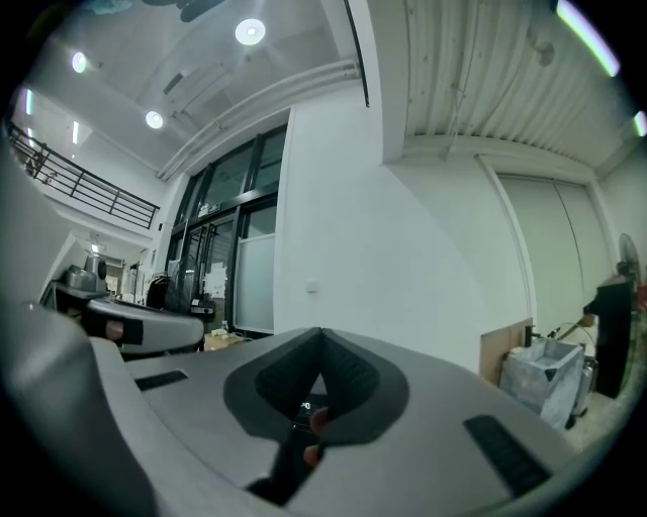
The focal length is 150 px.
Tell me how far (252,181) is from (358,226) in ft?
7.329

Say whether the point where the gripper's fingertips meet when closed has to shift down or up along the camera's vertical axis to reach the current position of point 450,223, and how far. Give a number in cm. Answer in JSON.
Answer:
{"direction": "up", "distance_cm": 32.8}

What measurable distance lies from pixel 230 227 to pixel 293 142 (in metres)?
1.602

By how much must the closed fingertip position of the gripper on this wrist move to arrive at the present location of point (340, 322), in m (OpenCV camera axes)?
(0.128, 0.458, 1.020)

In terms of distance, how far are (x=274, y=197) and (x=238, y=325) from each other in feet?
6.068

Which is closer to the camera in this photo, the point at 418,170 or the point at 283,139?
the point at 418,170

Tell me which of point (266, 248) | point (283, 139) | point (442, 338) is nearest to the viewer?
point (442, 338)

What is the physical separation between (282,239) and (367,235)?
0.791 metres

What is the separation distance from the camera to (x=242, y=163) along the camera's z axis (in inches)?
107.97

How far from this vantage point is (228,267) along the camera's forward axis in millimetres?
1941

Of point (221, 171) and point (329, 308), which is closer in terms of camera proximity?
point (329, 308)

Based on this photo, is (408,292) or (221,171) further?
(221,171)

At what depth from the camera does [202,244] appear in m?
2.315

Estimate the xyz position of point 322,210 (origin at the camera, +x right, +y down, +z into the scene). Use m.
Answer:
(-0.015, -0.436, 1.396)

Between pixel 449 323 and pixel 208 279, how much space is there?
304.7 cm

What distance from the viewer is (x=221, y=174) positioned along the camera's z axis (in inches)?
115.81

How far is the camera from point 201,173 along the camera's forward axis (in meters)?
3.347

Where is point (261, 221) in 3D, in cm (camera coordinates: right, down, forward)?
(-94.4, -52.7, 215.3)

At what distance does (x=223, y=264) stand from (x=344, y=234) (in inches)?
74.38

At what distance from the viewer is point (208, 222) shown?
240.9 cm

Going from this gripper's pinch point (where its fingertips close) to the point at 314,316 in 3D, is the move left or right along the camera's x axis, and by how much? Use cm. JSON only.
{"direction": "left", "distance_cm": 7.2}

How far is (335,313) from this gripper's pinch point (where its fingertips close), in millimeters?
1123

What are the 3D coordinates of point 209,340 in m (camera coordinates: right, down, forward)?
(-1.228, 0.901, 1.283)

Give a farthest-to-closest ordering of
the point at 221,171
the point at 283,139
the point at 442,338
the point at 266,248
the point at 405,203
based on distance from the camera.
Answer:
1. the point at 221,171
2. the point at 283,139
3. the point at 266,248
4. the point at 405,203
5. the point at 442,338

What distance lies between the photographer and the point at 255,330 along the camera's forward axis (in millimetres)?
1688

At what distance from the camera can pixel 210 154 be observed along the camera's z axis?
2919 mm

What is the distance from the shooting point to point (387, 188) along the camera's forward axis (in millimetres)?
1263
